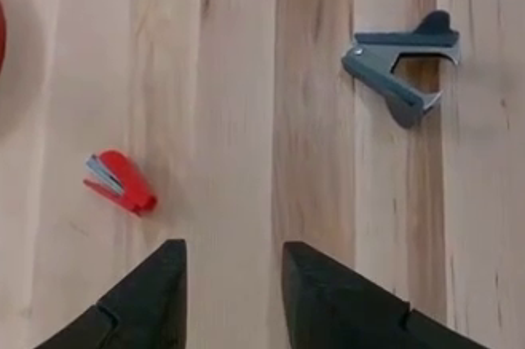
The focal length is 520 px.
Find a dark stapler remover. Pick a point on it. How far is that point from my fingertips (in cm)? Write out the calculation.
Where the fingertips would meet: at (236, 276), depth: about 11.0 cm
Dark stapler remover: at (388, 54), depth: about 26.8 cm
Ahead = object depth - fingertip depth = 26.8 - 11.0 = 15.8 cm
Right of the fingertips: about 9.4 cm
Down from the fingertips: about -8.7 cm
Straight-line distance = sqrt(ahead^2 + right^2 + down^2) = sqrt(15.8^2 + 9.4^2 + (-8.7)^2) = 20.3 cm
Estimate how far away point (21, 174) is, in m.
0.31
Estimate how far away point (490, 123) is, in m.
0.27
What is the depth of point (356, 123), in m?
0.28
